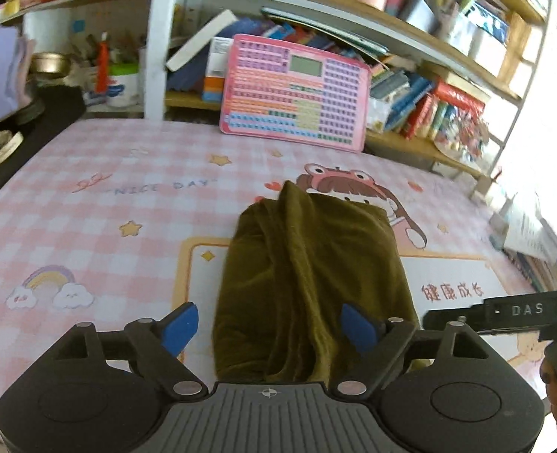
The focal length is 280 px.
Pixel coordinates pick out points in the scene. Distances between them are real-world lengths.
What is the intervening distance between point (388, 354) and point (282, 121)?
0.542 metres

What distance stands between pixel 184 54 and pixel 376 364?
1.880 feet

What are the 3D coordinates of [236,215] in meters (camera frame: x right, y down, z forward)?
(-0.052, -0.013, 0.348)

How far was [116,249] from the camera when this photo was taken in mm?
263

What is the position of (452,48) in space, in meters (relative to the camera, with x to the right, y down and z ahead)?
(0.407, -0.419, 0.464)

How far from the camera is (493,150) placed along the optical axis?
667mm

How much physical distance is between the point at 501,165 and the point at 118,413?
967mm

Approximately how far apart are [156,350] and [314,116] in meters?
0.573

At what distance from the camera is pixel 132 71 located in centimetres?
51.6

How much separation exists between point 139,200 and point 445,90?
0.794 meters

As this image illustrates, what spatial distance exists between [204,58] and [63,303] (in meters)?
0.543

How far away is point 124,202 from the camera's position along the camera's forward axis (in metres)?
0.321

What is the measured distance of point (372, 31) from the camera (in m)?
0.567

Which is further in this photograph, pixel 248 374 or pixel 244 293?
pixel 244 293

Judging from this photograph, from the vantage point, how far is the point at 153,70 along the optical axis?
1.530ft

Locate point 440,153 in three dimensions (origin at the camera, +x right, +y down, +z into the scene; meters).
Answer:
(0.474, -0.217, 0.708)

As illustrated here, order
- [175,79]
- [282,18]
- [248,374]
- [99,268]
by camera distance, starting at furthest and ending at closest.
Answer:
[175,79] > [282,18] > [99,268] > [248,374]

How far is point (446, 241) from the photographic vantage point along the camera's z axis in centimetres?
42.5

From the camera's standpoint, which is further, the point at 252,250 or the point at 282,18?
the point at 282,18

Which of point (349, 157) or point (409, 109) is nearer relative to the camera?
point (349, 157)

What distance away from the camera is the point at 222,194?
0.377 meters

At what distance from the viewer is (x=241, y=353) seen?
18.7 cm

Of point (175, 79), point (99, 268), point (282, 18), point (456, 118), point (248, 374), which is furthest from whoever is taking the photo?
point (456, 118)
